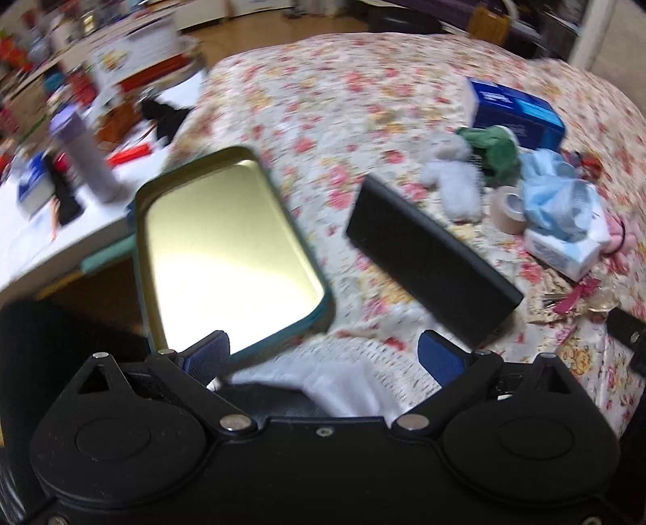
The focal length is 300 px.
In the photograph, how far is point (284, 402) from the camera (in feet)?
0.73

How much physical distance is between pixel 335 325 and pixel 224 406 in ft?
0.77

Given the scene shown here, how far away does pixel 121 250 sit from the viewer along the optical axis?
420mm

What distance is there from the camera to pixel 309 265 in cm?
32.9

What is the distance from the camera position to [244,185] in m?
0.40

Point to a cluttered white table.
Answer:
(61, 226)

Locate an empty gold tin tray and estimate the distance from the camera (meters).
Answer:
(226, 250), 0.347 meters

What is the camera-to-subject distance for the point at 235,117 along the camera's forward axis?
0.44m

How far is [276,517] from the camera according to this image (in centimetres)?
3.6

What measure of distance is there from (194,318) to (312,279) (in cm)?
13.8

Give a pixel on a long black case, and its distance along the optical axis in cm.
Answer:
(432,263), 22.3 cm

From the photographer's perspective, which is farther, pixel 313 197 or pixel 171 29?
pixel 171 29

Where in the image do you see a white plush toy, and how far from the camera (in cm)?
(454,182), 27.3 cm

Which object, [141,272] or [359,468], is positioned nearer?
[359,468]

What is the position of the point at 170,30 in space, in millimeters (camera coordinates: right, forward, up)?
(-388, 508, 582)

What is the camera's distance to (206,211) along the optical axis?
1.237ft

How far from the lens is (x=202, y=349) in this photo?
105 mm

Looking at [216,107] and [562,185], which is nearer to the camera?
[562,185]

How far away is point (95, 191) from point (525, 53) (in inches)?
61.38

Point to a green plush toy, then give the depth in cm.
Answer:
[495,148], 26.2 cm

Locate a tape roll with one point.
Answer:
(509,208)

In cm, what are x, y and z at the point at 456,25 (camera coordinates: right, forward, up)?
(62.8, 101.3, 114.6)

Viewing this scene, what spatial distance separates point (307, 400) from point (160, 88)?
776 millimetres
